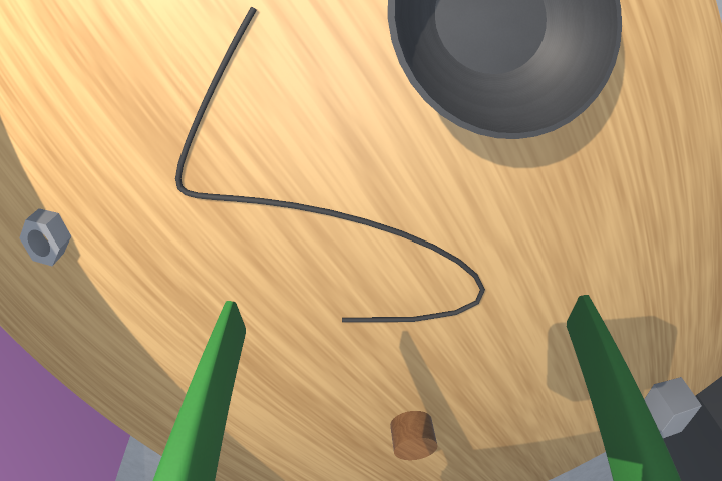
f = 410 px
> left/right distance from the fingertips to the nut
left: 0.243 m
> What's the approach-axis offset to the cylinder from the fingertips?
approximately 0.054 m
> camera to the block distance pls
approximately 0.340 m
> Please estimate the fingertips' distance from pixel (506,322).
approximately 0.196 m
> Say whether pixel (486,156) is less than 0.2 m from the pincer tips. (yes/no)
yes
> Report the distance the nut lies ahead of the fingertips along the gripper's heading.
approximately 0.087 m
> Looking down from my wrist, is the cylinder off to my left? (yes/no)
no
> Would the bowl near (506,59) remain out ahead of the end effector after it moves 0.06 m forward? (yes/no)
yes
